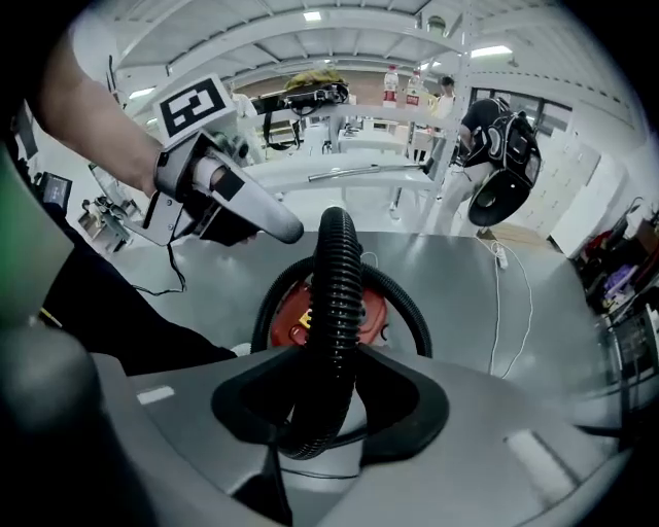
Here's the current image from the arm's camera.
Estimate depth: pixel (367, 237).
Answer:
1047 millimetres
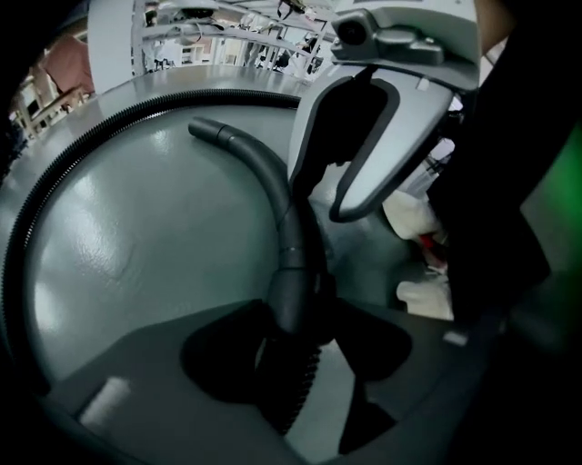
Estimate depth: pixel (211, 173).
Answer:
145 millimetres
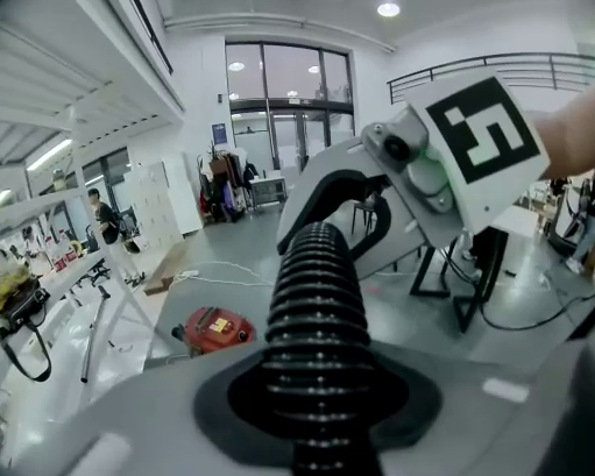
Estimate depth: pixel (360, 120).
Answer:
4604 millimetres
